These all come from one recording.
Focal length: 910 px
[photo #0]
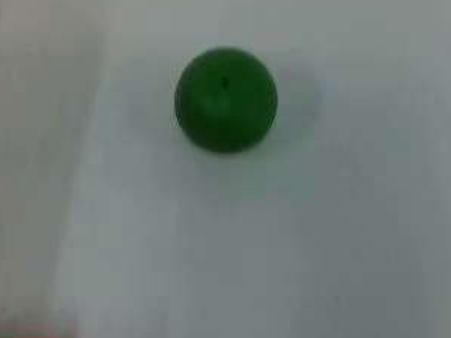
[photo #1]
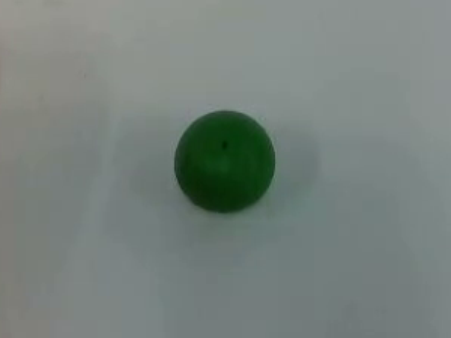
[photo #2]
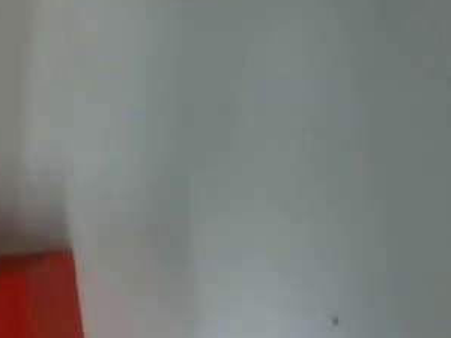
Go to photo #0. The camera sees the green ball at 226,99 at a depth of 38.4 cm.
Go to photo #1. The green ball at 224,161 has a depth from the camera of 38.8 cm.
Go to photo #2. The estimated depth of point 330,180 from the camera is 27.1 cm.
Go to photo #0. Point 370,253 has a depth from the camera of 39.2 cm.
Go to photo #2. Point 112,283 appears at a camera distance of 27.6 cm.
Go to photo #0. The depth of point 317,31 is 43.5 cm.
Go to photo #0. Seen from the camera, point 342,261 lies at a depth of 39.1 cm.
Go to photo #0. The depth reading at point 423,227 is 39.6 cm.
